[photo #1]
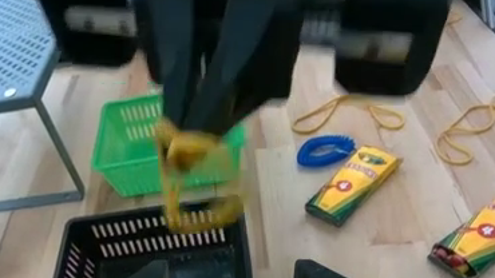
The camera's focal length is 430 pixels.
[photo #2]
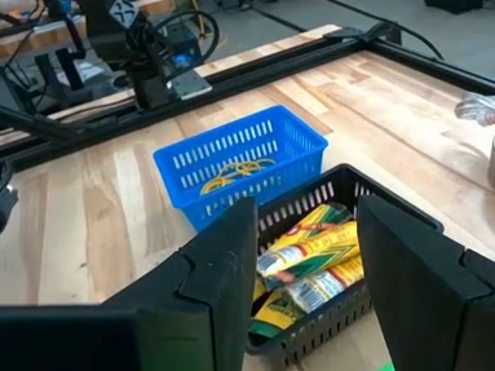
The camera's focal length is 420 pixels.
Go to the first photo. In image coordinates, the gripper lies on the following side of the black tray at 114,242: right.
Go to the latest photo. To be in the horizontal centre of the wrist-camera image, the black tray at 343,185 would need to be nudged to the left.
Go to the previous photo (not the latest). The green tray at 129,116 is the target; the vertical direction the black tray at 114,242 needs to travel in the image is up.
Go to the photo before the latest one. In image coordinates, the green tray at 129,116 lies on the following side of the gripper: left.
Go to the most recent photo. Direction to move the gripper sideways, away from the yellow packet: right.
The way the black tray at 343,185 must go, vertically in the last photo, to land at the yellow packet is down.
